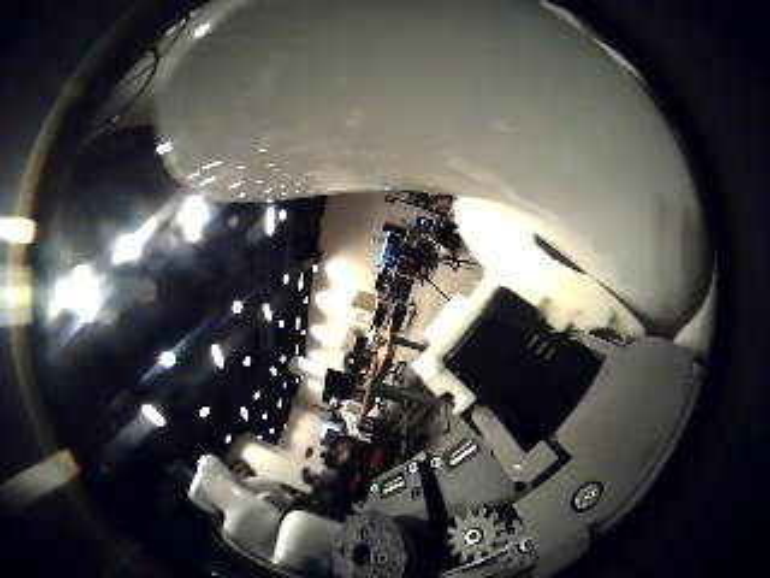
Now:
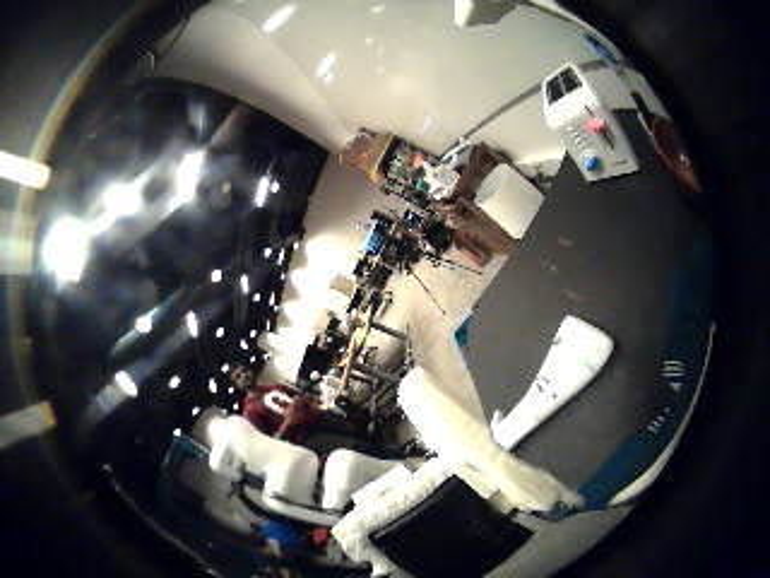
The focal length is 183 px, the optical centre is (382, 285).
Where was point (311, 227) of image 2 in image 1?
[329, 248]
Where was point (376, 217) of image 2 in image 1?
[388, 229]
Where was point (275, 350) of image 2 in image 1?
[307, 373]
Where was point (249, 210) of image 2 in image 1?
[259, 239]
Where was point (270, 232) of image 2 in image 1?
[286, 258]
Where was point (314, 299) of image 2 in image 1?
[339, 319]
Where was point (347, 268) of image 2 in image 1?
[368, 284]
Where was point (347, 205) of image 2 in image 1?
[358, 222]
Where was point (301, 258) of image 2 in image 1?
[323, 280]
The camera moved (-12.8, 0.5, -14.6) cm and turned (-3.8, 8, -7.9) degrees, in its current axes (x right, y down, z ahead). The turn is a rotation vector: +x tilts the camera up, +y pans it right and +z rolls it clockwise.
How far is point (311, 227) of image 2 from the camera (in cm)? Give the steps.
Match in image 1: (329, 248)
Lens distortion: small
Corrected for the turn = (329, 248) rotated by (3.8, -8, 7.9) degrees = (306, 224)
Shift in x = 306 − 311 = -5 px, too small to triangulate
Depth ≈ 613.3 cm
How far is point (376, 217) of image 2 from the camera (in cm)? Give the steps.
Match in image 1: (388, 229)
Lens distortion: small
Corrected for the turn = (388, 229) rotated by (3.8, -8, 7.9) degrees = (371, 215)
Shift in x = 371 − 376 = -5 px, too small to triangulate
Depth ≈ 493.5 cm
